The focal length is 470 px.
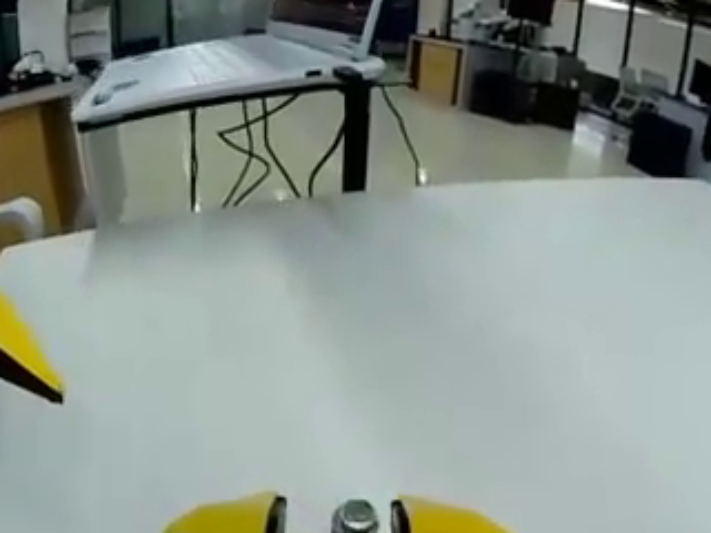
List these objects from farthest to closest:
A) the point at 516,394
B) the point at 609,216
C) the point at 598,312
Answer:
1. the point at 609,216
2. the point at 598,312
3. the point at 516,394

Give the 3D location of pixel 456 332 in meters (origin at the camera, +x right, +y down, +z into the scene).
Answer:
(0.070, 0.044, 0.316)

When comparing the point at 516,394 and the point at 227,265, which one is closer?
the point at 516,394

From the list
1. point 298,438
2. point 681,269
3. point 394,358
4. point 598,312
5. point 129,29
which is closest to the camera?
point 298,438

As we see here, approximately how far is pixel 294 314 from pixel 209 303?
0.208 feet

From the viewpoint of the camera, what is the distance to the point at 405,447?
22.9 centimetres

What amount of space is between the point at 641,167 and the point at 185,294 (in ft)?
14.801

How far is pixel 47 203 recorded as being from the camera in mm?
1633

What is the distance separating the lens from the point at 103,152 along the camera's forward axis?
196.5cm

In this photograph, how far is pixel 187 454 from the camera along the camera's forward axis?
0.700 ft

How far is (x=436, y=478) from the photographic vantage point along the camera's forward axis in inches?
8.37

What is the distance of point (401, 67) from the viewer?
5644 mm

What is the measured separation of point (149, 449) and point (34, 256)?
0.276 meters

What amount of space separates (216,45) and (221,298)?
1.292 ft

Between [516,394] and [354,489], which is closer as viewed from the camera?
[354,489]

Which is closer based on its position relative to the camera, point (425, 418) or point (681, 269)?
point (425, 418)

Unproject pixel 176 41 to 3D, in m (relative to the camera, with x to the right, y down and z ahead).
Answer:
(-2.230, -2.926, 5.211)

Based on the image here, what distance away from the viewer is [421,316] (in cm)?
32.9

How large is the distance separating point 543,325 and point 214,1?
6.222m

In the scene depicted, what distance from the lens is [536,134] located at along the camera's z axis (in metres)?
4.326

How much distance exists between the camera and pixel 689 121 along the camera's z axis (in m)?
3.339

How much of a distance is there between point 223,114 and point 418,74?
7.918ft

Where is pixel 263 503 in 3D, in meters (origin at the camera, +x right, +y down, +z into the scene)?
(-0.021, 0.054, 0.096)
